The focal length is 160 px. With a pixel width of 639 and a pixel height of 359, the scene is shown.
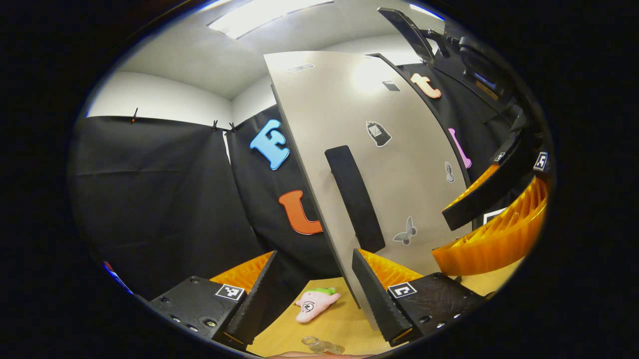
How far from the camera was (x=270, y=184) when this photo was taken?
37.89 inches

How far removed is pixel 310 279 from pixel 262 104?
1949 millimetres

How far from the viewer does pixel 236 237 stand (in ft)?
2.656

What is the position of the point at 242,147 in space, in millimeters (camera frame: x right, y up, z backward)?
(-540, 281, -1040)

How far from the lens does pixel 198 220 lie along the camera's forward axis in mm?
668

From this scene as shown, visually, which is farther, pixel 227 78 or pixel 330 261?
pixel 227 78

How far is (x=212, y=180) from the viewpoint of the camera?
0.833m

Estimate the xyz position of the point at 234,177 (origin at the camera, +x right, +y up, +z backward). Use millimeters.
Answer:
(-586, 38, -1016)

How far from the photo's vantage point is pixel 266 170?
978mm

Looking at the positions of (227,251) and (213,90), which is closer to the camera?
(227,251)

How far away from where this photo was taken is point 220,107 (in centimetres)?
155.6

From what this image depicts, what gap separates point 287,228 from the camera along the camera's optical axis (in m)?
0.903

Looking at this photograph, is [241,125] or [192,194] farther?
[241,125]

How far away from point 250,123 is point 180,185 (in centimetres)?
71.0

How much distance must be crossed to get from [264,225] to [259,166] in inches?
17.03

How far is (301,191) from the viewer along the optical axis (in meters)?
0.891

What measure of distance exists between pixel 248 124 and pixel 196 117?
822 mm

